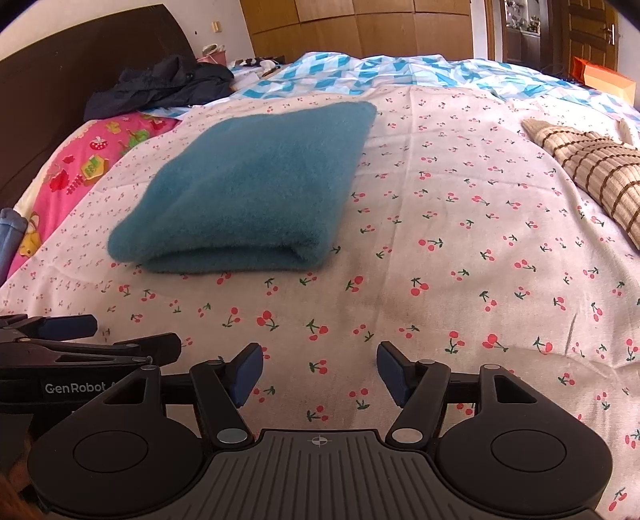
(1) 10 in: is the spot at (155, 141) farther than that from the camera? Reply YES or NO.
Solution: YES
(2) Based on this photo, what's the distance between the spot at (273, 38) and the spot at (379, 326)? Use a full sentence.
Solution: As the crow flies, the spot at (273, 38) to the spot at (379, 326) is 96.2 in.
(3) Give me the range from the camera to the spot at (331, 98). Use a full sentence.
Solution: As far as I can tell, the spot at (331, 98) is 21.5 in from the camera.
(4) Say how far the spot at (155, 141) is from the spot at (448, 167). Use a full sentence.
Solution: The vector from the spot at (155, 141) to the spot at (448, 167) has a length of 23.2 in.
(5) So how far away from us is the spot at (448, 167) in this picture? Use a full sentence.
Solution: From where the picture was taken, the spot at (448, 167) is about 11.5 in away.
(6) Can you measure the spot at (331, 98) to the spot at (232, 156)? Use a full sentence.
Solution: Measured point to point, the spot at (331, 98) and the spot at (232, 156) are 16.0 in apart.
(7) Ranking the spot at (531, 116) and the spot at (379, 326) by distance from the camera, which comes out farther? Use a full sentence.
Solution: Comparing the spot at (531, 116) with the spot at (379, 326), the object at greater depth is the spot at (531, 116).
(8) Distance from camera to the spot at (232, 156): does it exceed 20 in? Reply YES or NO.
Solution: NO
